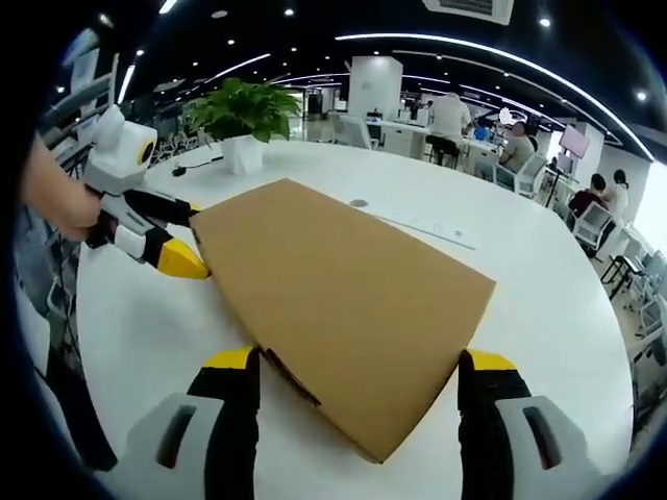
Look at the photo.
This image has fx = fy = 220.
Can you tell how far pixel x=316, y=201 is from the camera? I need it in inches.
~8.9 inches
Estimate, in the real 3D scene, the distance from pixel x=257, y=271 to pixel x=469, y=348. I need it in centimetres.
~22.5 centimetres
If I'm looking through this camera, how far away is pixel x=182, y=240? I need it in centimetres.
~32.5 centimetres
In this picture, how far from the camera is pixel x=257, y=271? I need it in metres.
~0.147 metres
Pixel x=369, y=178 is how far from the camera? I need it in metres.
~0.599 metres
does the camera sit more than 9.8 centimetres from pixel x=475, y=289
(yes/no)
Yes
